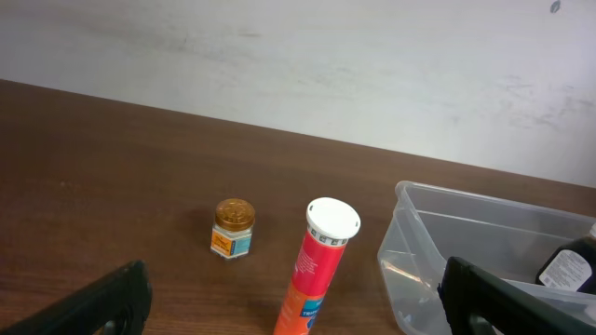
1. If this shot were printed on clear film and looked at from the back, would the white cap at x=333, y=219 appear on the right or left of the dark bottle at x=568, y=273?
right
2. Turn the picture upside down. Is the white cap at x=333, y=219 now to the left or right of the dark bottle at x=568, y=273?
right
